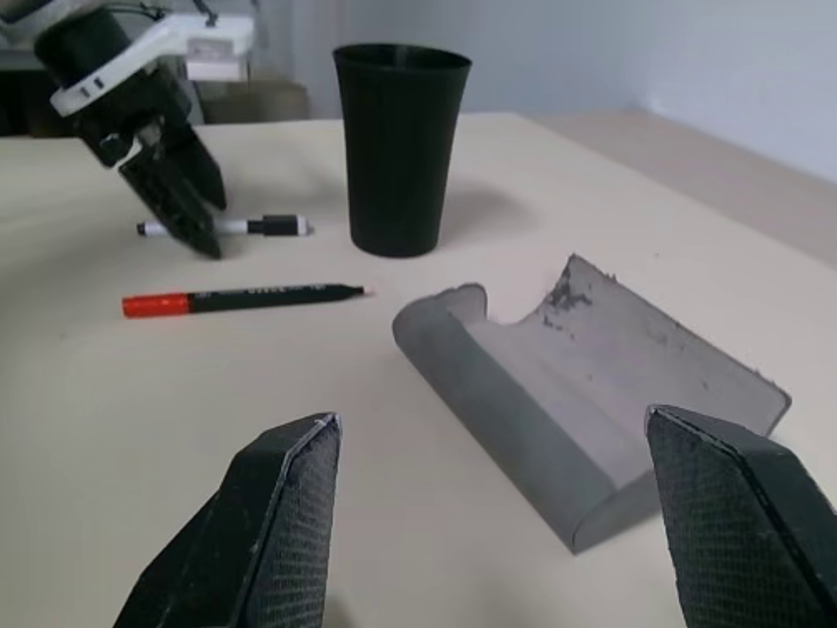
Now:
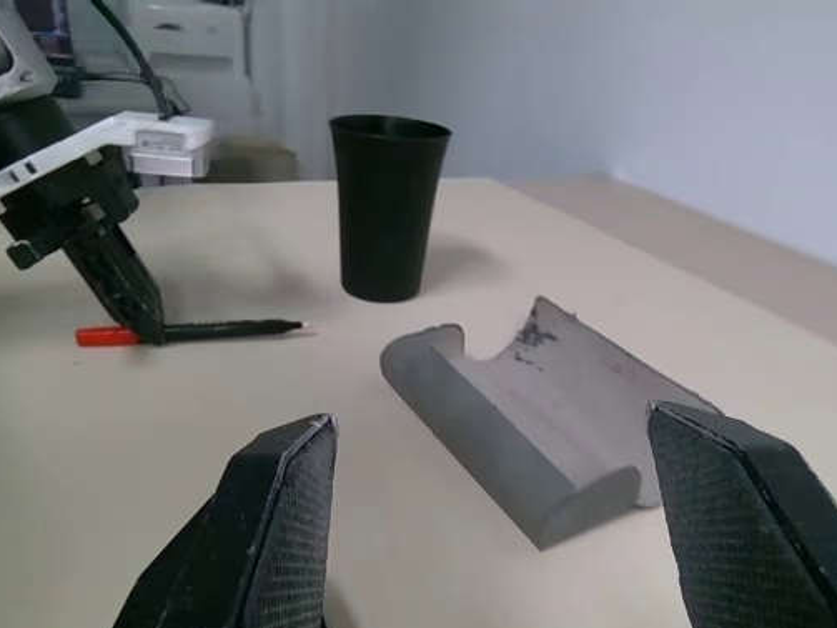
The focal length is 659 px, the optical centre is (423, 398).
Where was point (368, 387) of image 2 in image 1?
[381, 358]
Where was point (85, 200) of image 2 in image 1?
moved
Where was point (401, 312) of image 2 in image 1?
[417, 269]
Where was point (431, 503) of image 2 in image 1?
[450, 496]
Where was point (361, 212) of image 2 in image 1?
[372, 157]
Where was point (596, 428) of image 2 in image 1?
[635, 405]
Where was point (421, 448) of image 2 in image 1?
[439, 430]
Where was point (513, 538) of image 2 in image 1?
[542, 539]
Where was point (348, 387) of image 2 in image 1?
[358, 357]
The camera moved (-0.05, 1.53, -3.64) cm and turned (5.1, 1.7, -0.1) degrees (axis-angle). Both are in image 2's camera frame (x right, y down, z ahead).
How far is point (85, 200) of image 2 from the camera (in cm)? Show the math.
In image 1: it moved, so can't triangulate
Depth ≈ 34.0 cm
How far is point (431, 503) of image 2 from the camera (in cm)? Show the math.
In image 1: (450, 496)
Lens distortion: small
With the camera's turn undone = (450, 496) rotated by (-5.1, -1.7, 0.1) degrees = (430, 557)
Parallax in y = 557 - 503 = 54 px
Pixels from centre = 557 - 398 = 159 px
Depth = (focal length * move down - pixels from centre * move ahead) / parallax = (659 * 1.53 - 159 * (-3.64)) / 54 = (1008.27 - (-578.76)) / 54 = 1587.03 / 54 = 29.4 cm
